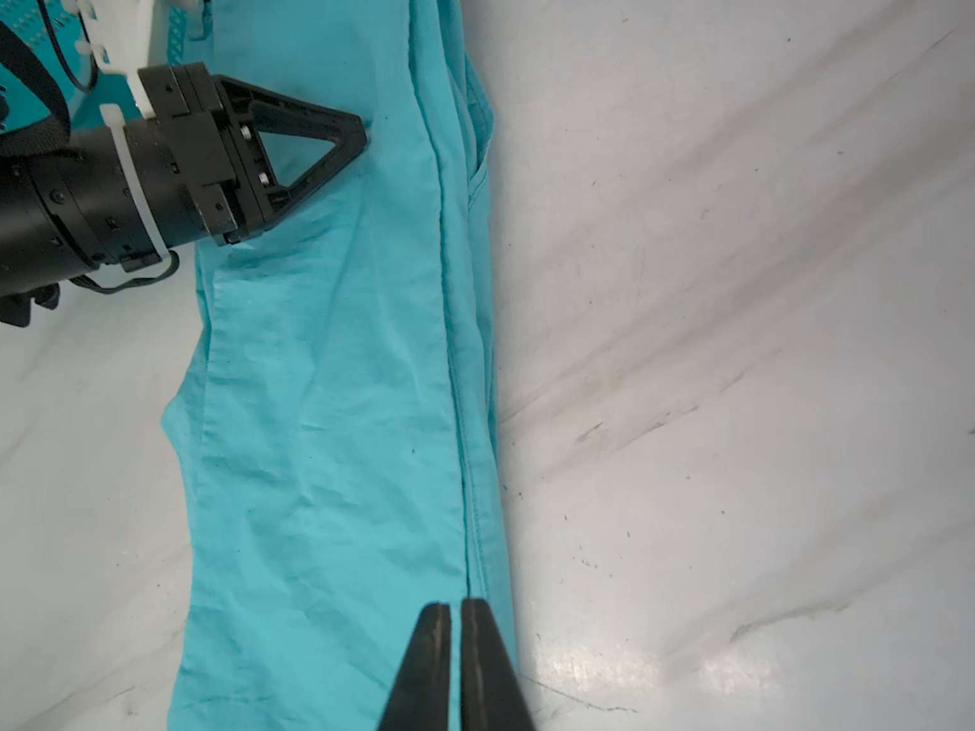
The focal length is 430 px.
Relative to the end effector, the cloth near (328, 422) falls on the left.
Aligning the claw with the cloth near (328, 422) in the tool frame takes 8 cm to the left and 5 cm down.
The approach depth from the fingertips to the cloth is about 16 cm.
